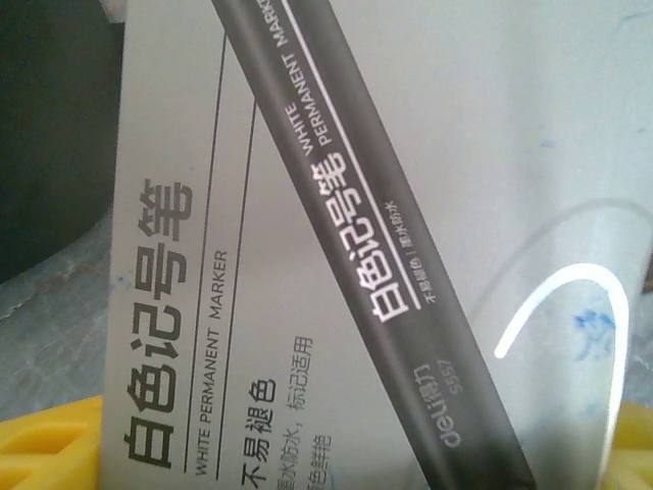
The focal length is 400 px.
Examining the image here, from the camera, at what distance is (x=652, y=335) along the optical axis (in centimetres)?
26.4

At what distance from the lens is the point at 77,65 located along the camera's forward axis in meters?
0.21

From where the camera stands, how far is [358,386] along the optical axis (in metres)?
0.06

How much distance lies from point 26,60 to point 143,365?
0.654 ft

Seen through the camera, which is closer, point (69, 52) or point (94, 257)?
point (69, 52)

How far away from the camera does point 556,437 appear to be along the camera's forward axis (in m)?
0.05

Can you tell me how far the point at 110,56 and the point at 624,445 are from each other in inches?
11.28

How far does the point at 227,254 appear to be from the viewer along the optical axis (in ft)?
0.19

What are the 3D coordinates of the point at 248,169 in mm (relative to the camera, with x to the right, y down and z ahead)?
(-10, -10, 55)

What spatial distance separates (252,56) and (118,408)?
0.06 metres

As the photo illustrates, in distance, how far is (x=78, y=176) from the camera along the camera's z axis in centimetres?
23.4

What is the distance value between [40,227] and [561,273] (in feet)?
0.84

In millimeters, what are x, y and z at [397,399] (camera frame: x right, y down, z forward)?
(11, 21, 56)

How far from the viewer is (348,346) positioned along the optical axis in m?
0.06

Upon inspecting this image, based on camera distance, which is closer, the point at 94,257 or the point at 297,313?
the point at 297,313

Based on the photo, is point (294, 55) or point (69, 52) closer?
point (294, 55)

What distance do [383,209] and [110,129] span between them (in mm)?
249

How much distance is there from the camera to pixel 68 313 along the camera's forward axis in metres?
0.25

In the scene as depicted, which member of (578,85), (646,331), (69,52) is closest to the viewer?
(578,85)

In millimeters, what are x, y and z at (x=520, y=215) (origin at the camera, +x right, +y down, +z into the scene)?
(26, -4, 52)

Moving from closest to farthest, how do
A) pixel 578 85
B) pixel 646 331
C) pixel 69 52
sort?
pixel 578 85 → pixel 69 52 → pixel 646 331

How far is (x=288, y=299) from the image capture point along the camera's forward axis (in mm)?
56

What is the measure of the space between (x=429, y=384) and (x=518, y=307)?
1.6 centimetres
